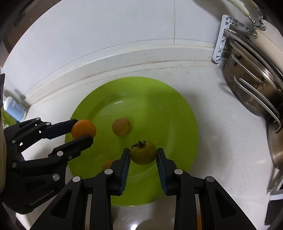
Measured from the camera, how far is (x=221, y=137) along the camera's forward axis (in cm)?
15.2

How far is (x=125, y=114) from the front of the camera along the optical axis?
0.187 metres

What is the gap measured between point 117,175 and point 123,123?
0.288ft

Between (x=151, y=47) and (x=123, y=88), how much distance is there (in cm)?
13.2

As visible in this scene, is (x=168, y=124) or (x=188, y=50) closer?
(x=168, y=124)

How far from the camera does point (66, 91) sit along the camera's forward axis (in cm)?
25.4

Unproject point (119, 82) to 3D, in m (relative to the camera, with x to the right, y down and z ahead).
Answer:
(-0.048, -0.080, 0.206)

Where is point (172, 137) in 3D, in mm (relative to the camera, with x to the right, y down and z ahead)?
(43, 22, 155)

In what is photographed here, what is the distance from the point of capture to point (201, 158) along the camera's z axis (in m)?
0.143

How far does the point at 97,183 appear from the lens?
0.063 m

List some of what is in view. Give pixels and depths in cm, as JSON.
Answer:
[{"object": "yellow-green tomato", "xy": [143, 154], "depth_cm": 10.5}]

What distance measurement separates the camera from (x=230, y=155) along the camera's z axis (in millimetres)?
135

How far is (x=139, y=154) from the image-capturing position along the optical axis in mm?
106

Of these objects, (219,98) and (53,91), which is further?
(53,91)

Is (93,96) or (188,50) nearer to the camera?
(93,96)

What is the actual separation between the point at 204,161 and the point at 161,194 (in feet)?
0.269

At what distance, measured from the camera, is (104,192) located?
56mm

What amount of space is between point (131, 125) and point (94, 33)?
0.228 m
